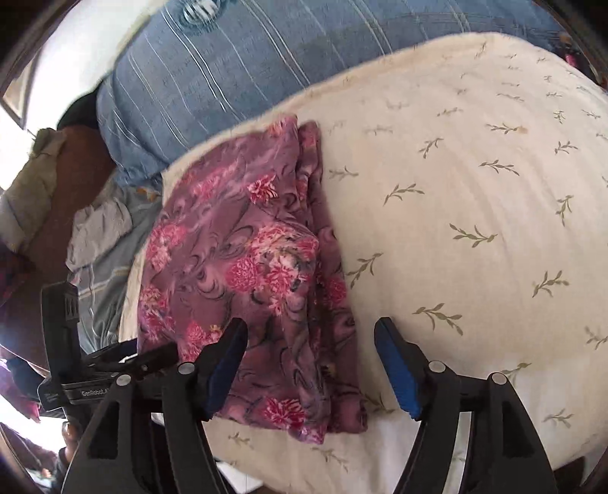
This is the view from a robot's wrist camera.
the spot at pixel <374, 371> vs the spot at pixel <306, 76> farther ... the spot at pixel <306, 76>
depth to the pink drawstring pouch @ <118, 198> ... not visible
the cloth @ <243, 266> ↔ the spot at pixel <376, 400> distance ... 115 mm
